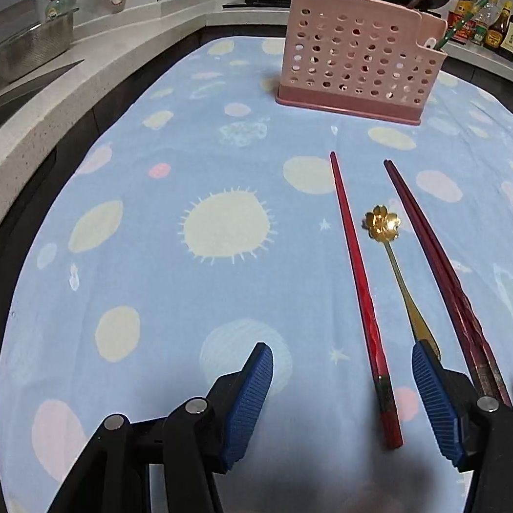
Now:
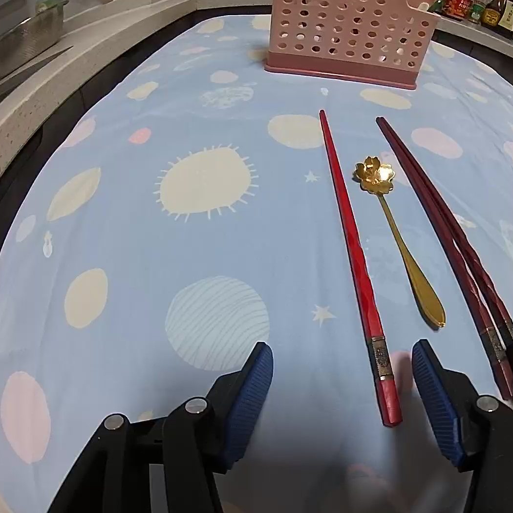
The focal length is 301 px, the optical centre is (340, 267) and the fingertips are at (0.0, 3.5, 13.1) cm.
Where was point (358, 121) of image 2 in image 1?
[367, 165]
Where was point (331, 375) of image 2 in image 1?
[344, 408]
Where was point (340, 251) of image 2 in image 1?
[351, 299]
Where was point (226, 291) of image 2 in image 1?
[253, 334]
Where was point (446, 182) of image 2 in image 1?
[446, 227]
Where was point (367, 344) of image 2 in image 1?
[375, 382]
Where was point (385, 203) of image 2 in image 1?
[390, 251]
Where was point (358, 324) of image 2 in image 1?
[367, 365]
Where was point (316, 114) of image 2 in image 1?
[328, 156]
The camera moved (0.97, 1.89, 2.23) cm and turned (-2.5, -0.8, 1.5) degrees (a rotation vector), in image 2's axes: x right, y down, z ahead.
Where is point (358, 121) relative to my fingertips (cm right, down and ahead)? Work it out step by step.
Same point in image 1: (367, 165)
Lens distortion: too large to triangulate
Depth by eye ≈ 23.6 cm
Right of the camera ≈ 1.5 cm
Down from the camera ≈ -12.4 cm
Offset = (right, down, depth) - fingertips = (1.5, -12.4, 23.6) - (0.0, 3.5, 13.1) = (1.5, -15.9, 10.5) cm
Would the fingertips close on that exact spot? no
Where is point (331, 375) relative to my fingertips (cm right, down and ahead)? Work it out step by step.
Same point in image 1: (344, 408)
Lens distortion: noticeable, but triangulation still works here
With the camera's turn undone = (344, 408) rotated by (2.5, 0.8, -1.5) degrees = (352, 392)
Parallax in x = 352 - 331 = 21 px
Pixels from centre = 352 - 340 = 12 px
Depth = (focal length · move right - pixels from centre · move ahead) / parallax = (301 · 0.97 - 12 · 2.23) / 21 = (291.97 - 26.76) / 21 = 265.21 / 21 = 12.6 cm
Right of the camera ≈ -0.4 cm
Down from the camera ≈ 4.8 cm
Offset = (right, down, depth) - fingertips = (-0.4, 4.8, 12.6) - (0.0, 3.5, 13.1) = (-0.4, 1.3, -0.5) cm
Would the fingertips close on that exact spot? maybe
